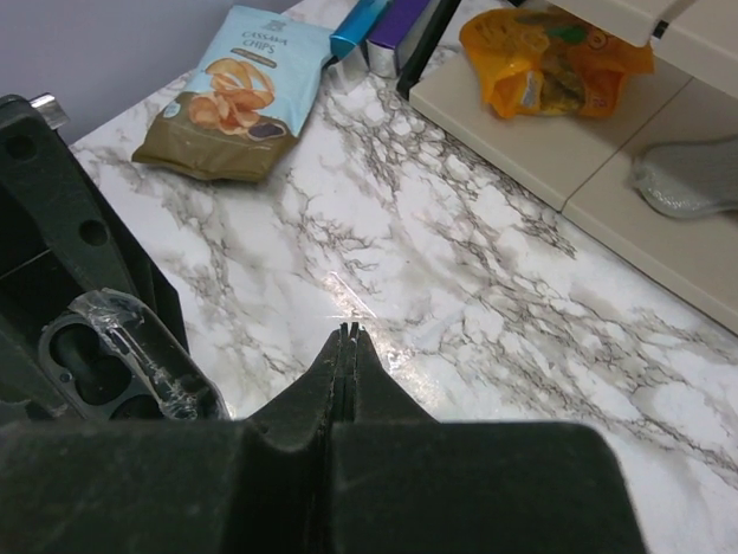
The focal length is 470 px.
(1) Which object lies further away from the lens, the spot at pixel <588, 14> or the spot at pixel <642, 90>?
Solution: spot at pixel <642, 90>
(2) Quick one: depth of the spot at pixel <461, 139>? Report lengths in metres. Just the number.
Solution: 0.546
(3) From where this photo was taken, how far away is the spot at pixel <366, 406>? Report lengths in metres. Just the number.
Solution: 0.086
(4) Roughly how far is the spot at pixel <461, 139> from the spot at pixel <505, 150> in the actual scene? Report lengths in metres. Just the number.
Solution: 0.058
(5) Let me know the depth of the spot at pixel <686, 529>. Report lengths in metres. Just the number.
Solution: 0.373
